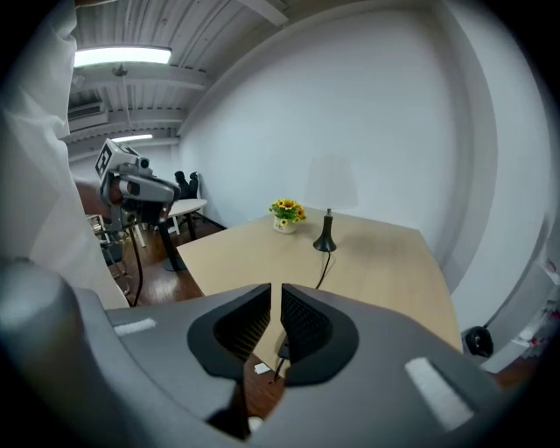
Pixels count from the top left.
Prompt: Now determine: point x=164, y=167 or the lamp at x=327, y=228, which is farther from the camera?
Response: point x=164, y=167

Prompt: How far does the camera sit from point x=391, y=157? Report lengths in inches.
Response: 24.9

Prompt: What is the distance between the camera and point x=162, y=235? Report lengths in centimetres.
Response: 118.1

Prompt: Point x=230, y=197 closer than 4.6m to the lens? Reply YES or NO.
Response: YES.

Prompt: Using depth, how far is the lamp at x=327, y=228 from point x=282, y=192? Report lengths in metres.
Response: 0.842

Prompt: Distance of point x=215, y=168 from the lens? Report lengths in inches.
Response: 79.2

